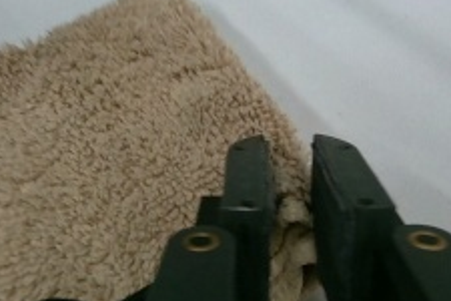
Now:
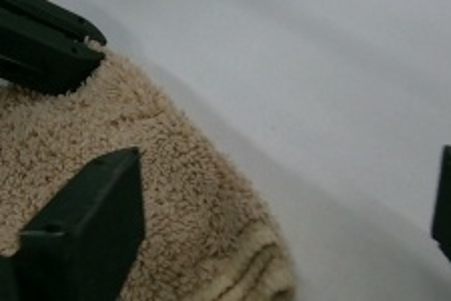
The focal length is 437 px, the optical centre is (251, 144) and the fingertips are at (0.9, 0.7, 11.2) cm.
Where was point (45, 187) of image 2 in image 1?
[104, 134]
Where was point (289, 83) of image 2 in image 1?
[360, 72]
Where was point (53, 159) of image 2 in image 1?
[116, 109]
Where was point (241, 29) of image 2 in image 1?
[317, 13]
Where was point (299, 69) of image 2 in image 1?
[372, 60]
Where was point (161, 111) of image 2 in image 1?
[226, 63]
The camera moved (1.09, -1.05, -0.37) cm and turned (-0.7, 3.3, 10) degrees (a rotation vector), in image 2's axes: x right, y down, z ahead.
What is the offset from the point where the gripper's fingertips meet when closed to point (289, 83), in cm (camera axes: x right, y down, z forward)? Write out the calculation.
Match in image 1: (360, 72)
Lens distortion: small
With the camera's turn undone = (360, 72) rotated by (0.7, -3.3, -10) degrees = (320, 52)
Disparity in x = 320 − 289 = 31 px
Pixels from centre = 320 − 251 = 69 px
Depth = (focal length × move right − pixels from centre × move ahead) ÷ disparity = (437 × 1.09 − 69 × (-0.37)) ÷ 31 = (476.33 − (-25.53)) ÷ 31 = 501.86 ÷ 31 = 16.2 cm
Right of the camera = (x − centre x) × depth ÷ focal length = (289 − 251) × 16.2 ÷ 437 = 1.4 cm
Down from the camera = (y − centre y) × depth ÷ focal length = (83 − 144) × 16.2 ÷ 437 = -2.3 cm
From the fingertips = (right, down, depth) − fingertips = (1.4, -2.3, 16.2) − (0.9, 0.7, 11.2) = (0.5, -3.0, 5.0) cm
Between the fingers? no
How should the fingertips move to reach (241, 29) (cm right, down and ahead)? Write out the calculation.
Match in image 1: (317, 13)
Lens distortion: small
With the camera's turn undone = (317, 13) rotated by (0.7, -3.3, -10) degrees = (268, 1)
Disparity in y = 1 − 29 = -28 px
Pixels from centre = 1 − 144 = -143 px
Depth = (focal length × move down − pixels from centre × move ahead) ÷ disparity = (437 × (-1.05) − (-143) × (-0.37)) ÷ (-28) = (-458.85 − 52.91) ÷ (-28) = -511.76 ÷ (-28) = 18.3 cm
Right of the camera = (x − centre x) × depth ÷ focal length = (241 − 251) × 18.3 ÷ 437 = -0.4 cm
Down from the camera = (y − centre y) × depth ÷ focal length = (29 − 144) × 18.3 ÷ 437 = -4.8 cm
From the fingertips = (right, down, depth) − fingertips = (-0.4, -4.8, 18.3) − (0.9, 0.7, 11.2) = (-1.3, -5.5, 7.1) cm
Between the fingers? no
